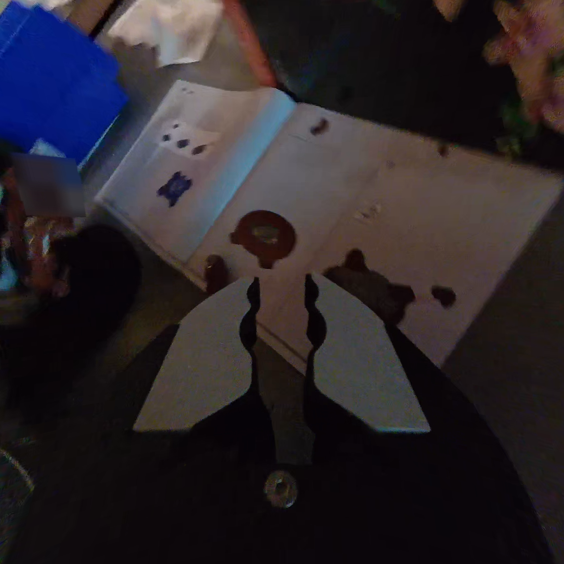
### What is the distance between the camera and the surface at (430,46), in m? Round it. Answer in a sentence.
In this image, the depth of the surface at (430,46) is roughly 0.14m.

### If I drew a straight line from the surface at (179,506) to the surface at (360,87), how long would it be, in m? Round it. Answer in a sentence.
Between the surface at (179,506) and the surface at (360,87), the distance is 0.23m.

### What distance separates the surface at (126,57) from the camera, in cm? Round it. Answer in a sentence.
The z-distance from the camera to the surface at (126,57) is 44cm.

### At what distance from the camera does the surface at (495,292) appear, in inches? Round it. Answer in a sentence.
The surface at (495,292) has a depth from the camera of 6in.

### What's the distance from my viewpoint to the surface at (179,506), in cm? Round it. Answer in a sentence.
The surface at (179,506) lies at roughly 4cm from the camera.

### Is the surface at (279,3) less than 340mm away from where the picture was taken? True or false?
True

